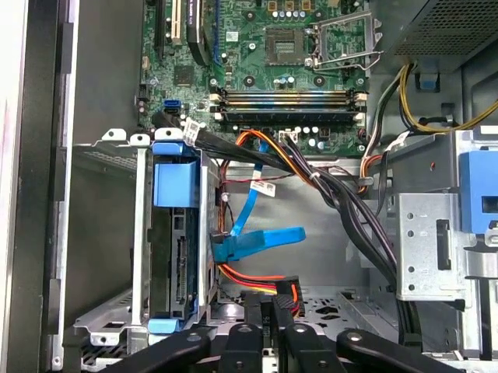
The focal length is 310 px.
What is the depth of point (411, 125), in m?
0.295
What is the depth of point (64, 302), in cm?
17.5
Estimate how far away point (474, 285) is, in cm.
17.2
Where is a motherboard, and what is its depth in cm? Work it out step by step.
Position in the image: (230, 65)
Edges: (141, 78), (366, 78)
Apparent size = 366 - 141 = 225 px
Actual size ≈ 24.3 cm
Depth = focal length × actual size / apparent size = 310 × 24.3 / 225 = 33.5 cm
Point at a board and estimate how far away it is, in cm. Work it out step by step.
Position in the image: (244, 27)
Edges: (142, 69), (366, 79)
Apparent size = √((366 - 142)² + (79 - 69)²) = 224 px
Actual size ≈ 24.3 cm
Depth = focal length × actual size / apparent size = 310 × 24.3 / 224 = 33.6 cm
